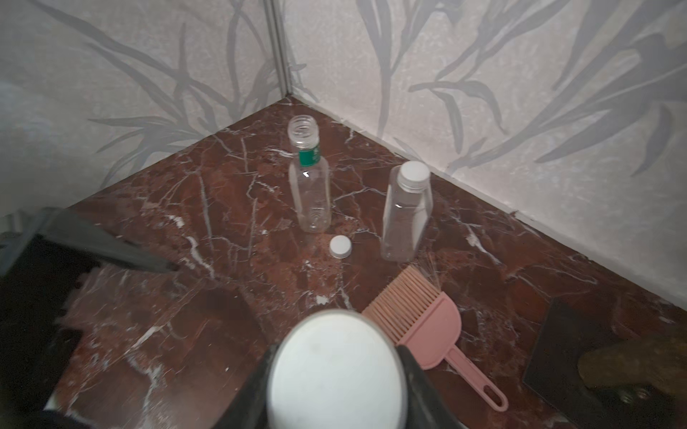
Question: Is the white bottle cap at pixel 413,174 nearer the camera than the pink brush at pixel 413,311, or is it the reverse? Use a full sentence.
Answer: Between the white bottle cap at pixel 413,174 and the pink brush at pixel 413,311, the one that comes first in depth is the white bottle cap.

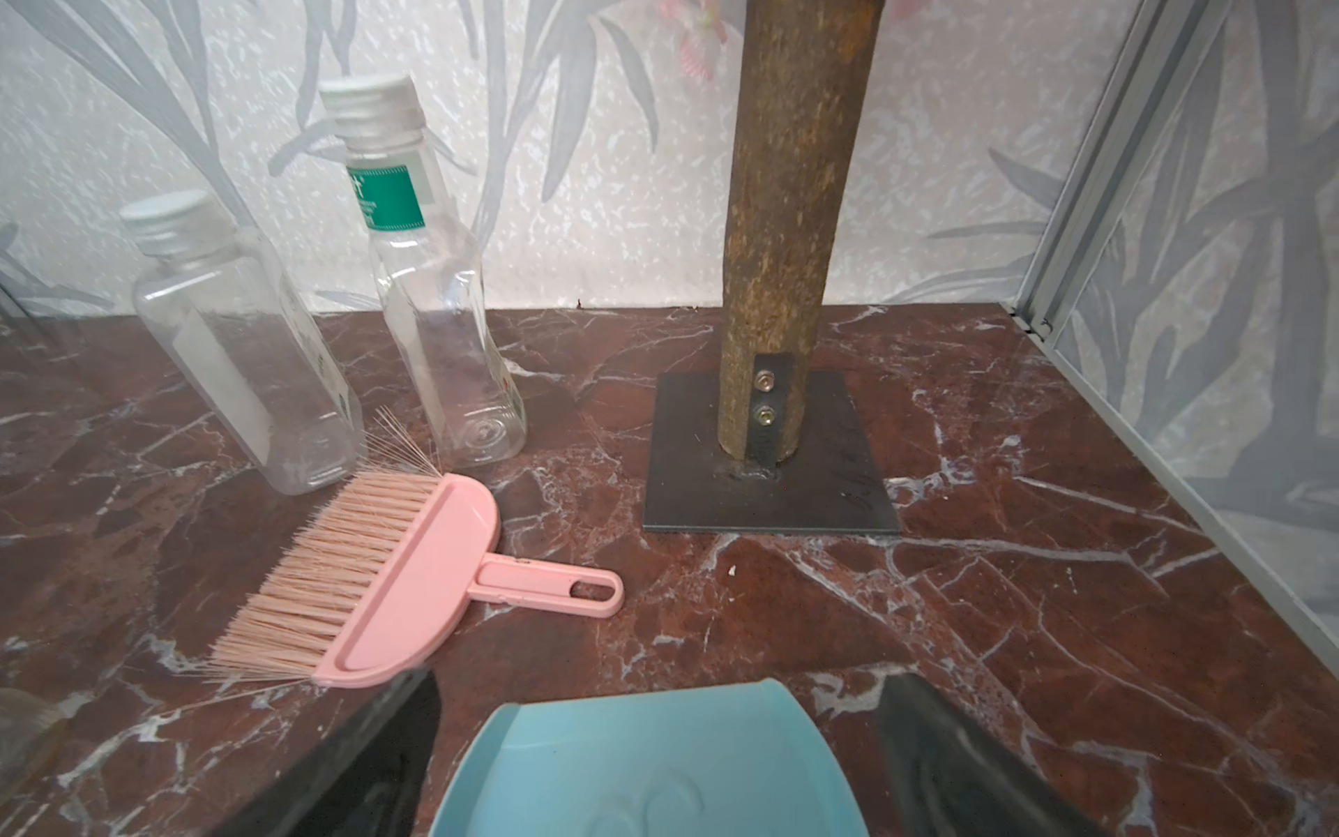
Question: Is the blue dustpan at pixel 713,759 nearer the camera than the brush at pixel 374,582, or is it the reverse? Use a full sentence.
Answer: Between the blue dustpan at pixel 713,759 and the brush at pixel 374,582, the one that comes first in depth is the blue dustpan.

